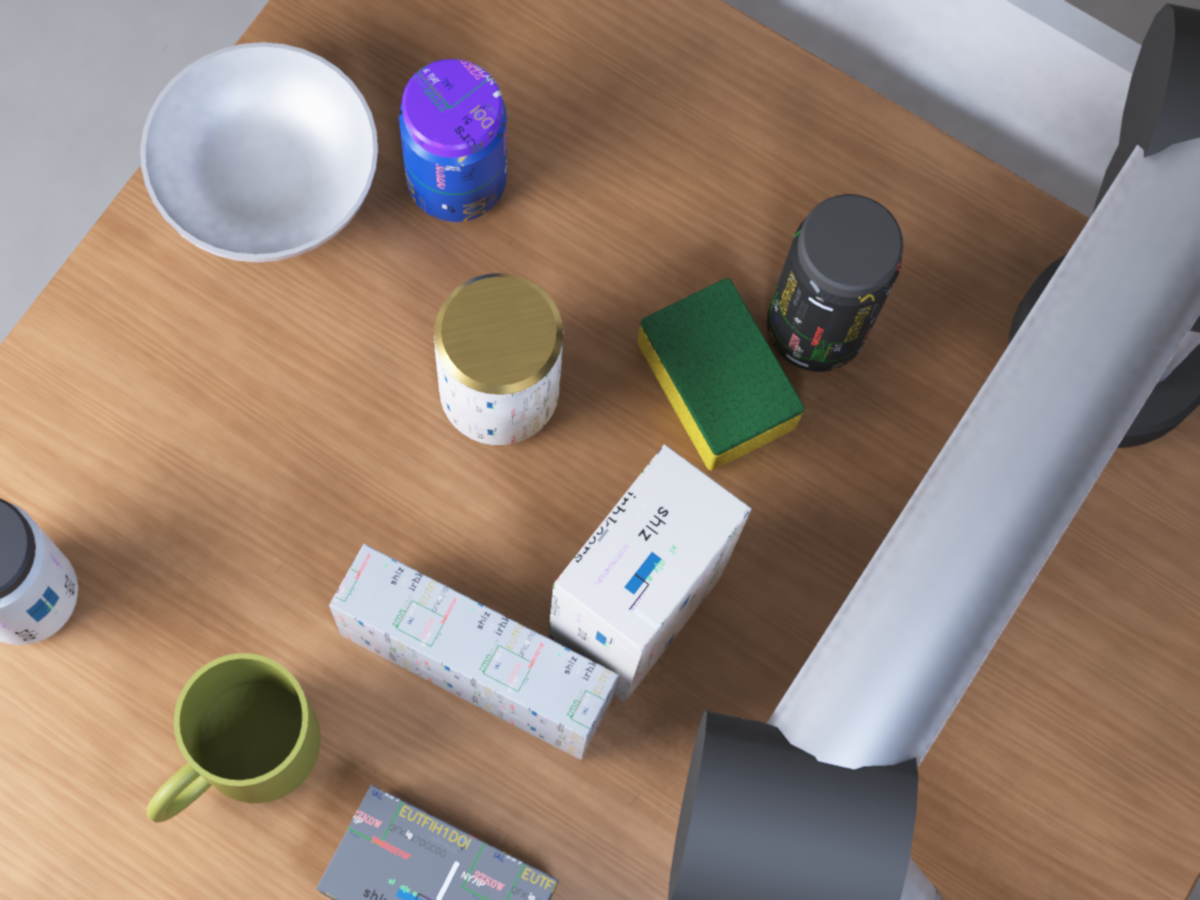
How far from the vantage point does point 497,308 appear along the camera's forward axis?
118.3 cm

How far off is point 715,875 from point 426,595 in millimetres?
266

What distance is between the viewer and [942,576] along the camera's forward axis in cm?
100.7

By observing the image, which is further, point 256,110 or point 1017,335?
point 256,110

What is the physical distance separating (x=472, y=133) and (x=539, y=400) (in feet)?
0.53

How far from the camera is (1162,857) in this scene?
122.1 cm

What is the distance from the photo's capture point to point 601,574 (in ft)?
3.56

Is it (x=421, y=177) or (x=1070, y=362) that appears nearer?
(x=1070, y=362)

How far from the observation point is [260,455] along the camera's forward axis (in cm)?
126.6

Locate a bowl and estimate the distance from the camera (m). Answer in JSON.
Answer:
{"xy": [259, 152], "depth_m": 1.319}

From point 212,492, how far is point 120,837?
0.697 ft

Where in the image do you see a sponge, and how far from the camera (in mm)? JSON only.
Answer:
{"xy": [719, 373], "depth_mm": 1252}

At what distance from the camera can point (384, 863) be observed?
1155 millimetres

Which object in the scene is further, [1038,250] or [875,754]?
[1038,250]

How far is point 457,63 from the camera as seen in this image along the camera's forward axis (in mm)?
1225

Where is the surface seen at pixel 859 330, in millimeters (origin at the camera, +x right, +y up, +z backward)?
(155, 71, -1228)

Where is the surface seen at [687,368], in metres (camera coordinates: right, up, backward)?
(0.053, 0.050, -1.252)

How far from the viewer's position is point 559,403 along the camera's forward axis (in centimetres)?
128.4

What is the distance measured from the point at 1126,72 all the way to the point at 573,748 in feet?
1.72
